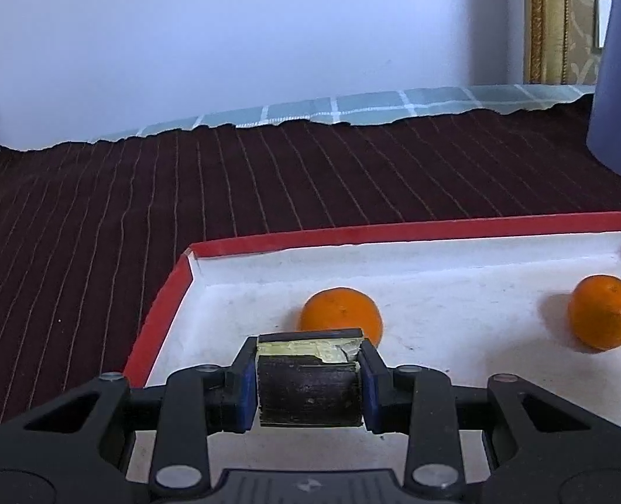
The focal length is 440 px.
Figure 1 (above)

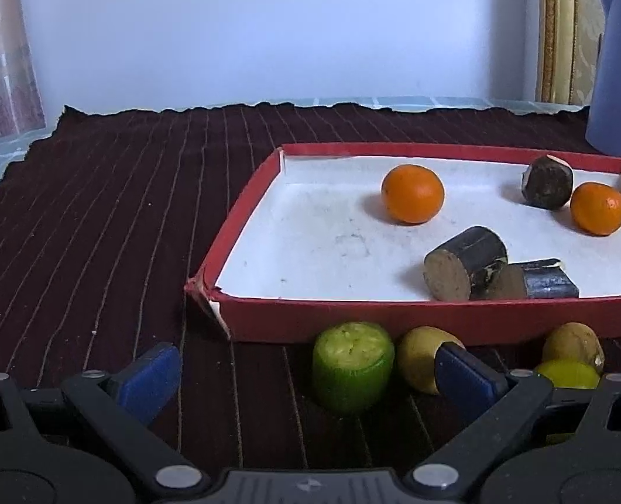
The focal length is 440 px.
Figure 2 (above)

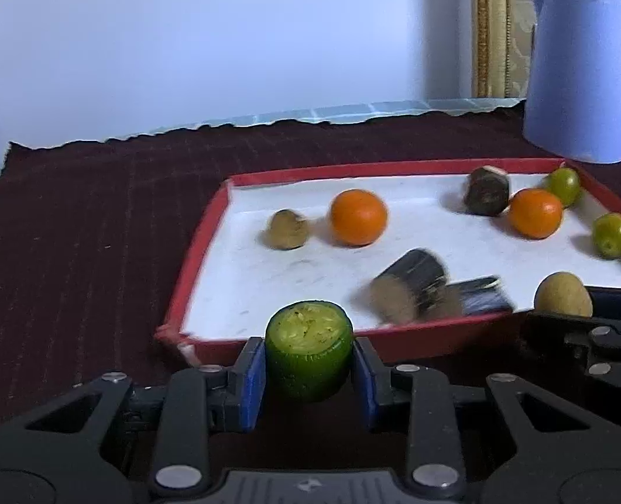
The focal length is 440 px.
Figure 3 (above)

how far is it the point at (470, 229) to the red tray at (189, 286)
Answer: ~21.2 centimetres
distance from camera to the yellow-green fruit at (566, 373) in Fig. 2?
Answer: ~14.2 centimetres
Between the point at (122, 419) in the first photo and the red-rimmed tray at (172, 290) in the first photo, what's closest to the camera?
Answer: the point at (122, 419) in the first photo
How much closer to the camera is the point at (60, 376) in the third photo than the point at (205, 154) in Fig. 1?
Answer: 23.1 centimetres
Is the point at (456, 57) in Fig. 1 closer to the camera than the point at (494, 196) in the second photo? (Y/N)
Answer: N
